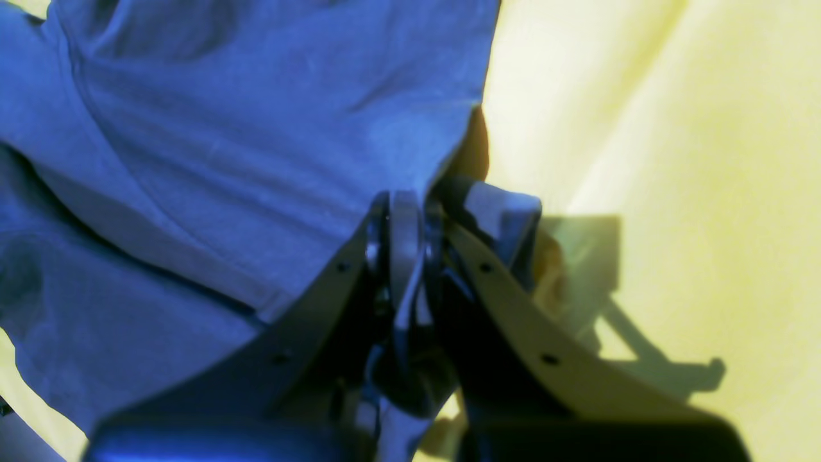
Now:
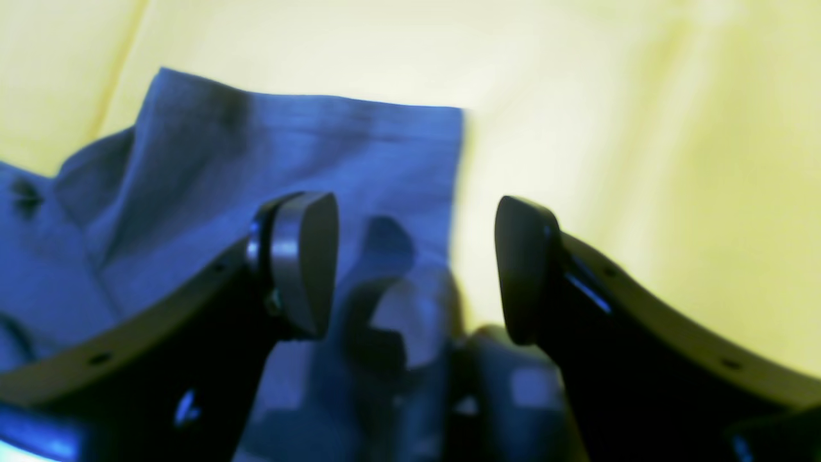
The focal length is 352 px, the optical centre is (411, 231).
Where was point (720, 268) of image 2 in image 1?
[718, 145]
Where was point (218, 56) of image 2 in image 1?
out of view
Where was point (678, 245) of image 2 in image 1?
[680, 117]
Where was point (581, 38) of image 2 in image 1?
out of view
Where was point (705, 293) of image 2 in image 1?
[696, 170]
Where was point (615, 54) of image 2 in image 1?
out of view
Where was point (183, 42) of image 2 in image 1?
out of view
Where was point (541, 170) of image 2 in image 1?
[550, 23]
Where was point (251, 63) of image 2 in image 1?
out of view
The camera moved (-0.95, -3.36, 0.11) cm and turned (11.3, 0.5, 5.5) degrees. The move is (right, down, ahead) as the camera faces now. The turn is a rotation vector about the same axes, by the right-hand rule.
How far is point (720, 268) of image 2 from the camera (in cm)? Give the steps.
Same point in image 1: (718, 145)
Lens distortion: small
Corrected for the turn = (718, 145) rotated by (-11.3, -0.5, -5.5) degrees = (696, 189)
Shift in y = 189 - 268 = -79 px
Pixels from centre = 189 - 231 = -42 px
Depth = (focal length · move down - pixels from centre · move ahead) / shift = (352 · (-3.36) - (-42) · 0.11) / (-79) = (-1182.72 - (-4.62)) / (-79) = -1178.1 / (-79) = 14.9 cm
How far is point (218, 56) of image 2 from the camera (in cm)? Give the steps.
Same point in image 1: out of view, so can't triangulate
Depth by eye ≈ 18.1 cm
